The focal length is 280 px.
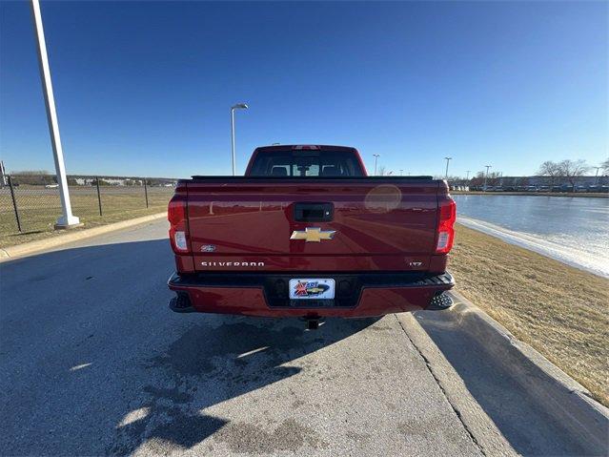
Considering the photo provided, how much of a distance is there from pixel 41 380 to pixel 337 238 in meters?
2.87

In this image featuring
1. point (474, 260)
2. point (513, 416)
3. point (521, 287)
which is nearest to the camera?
point (513, 416)

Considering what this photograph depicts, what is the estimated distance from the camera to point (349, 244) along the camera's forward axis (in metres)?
2.36

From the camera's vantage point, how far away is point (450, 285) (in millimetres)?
2403

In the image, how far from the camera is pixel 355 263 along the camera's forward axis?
2409 mm

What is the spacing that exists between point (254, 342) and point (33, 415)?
1774 mm

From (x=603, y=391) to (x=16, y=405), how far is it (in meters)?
4.59

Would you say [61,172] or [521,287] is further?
[61,172]

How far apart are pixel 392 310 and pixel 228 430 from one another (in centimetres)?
155

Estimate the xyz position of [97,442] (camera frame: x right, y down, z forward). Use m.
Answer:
(-1.38, 1.43, 1.89)

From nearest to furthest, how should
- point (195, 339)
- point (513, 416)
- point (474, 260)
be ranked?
point (513, 416)
point (195, 339)
point (474, 260)

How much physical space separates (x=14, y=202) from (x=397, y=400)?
11164 millimetres

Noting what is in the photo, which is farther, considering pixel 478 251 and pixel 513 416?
pixel 478 251

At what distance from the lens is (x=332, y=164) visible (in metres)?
4.30

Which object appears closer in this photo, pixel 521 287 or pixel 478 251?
pixel 521 287

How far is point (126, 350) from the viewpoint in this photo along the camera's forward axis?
2889 millimetres

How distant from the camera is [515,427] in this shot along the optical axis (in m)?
2.02

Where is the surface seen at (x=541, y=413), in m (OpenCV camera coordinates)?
(1.79, 1.40, 2.14)

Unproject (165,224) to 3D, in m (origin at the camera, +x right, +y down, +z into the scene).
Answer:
(-5.60, -0.15, 11.36)

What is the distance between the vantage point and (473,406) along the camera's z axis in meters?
2.21

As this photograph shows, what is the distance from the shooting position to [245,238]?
233 centimetres

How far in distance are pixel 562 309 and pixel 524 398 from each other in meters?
2.25

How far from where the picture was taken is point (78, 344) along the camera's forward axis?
9.80 feet
